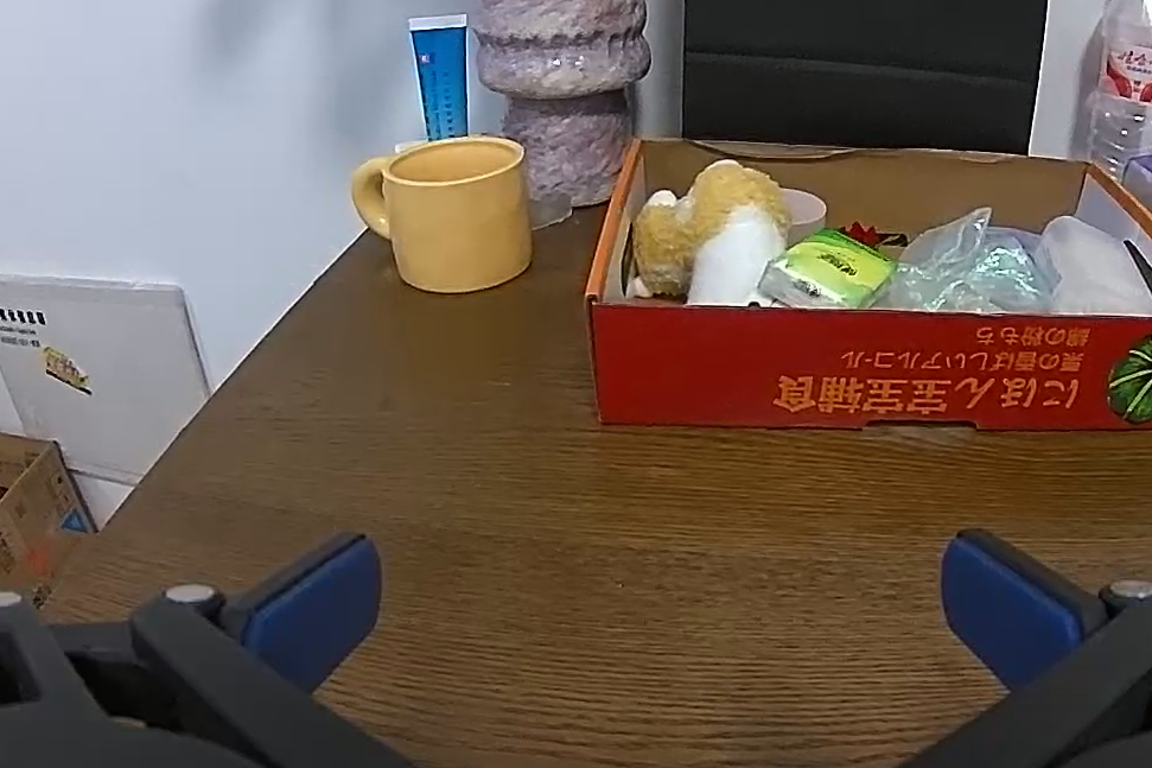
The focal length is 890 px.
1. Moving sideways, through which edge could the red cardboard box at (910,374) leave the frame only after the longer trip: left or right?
Left
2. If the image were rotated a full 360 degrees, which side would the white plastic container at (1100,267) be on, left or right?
Right
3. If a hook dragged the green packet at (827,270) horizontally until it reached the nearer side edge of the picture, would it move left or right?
Right
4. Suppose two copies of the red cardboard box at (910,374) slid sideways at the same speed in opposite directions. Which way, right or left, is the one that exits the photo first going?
Right
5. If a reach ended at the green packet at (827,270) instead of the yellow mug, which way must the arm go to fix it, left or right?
Left
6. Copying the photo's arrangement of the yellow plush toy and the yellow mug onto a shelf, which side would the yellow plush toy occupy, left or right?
Right
